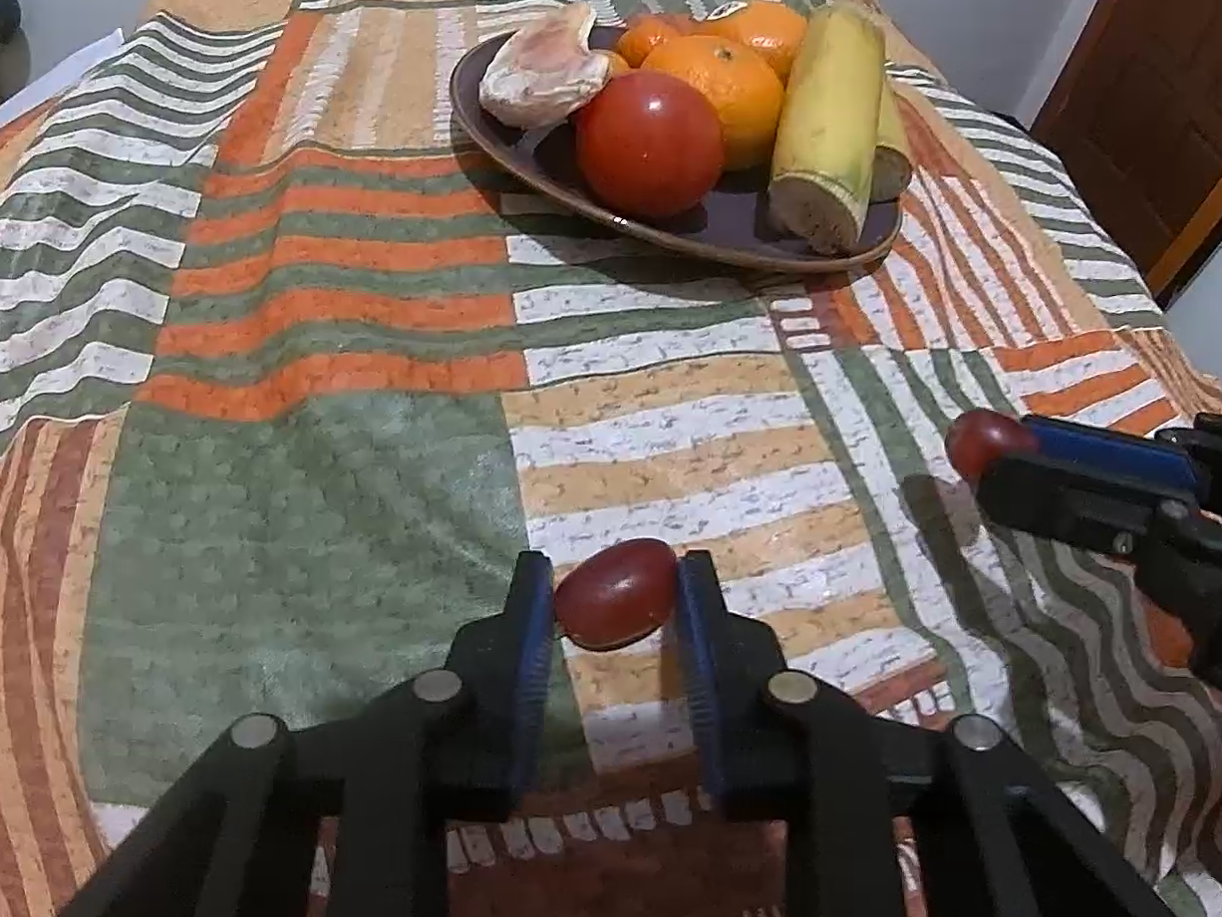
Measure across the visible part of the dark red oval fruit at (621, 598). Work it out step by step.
Actual span ≈ 1.9 cm
Opposite edges: (599, 552), (641, 637)
Span in pixels = √((641 − 599)² + (637 − 552)²) = 95 px
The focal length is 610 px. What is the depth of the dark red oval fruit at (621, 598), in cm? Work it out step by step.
Distance from the camera = focal length × actual span ÷ span in pixels = 610 × 1.9 ÷ 95 = 12.2 cm
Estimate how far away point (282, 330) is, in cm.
15.5
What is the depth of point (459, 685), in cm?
7.8
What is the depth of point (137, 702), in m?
0.087
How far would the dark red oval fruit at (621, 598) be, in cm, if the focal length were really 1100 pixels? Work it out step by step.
Distance from the camera = focal length × actual span ÷ span in pixels = 1100 × 1.9 ÷ 95 = 22.0 cm
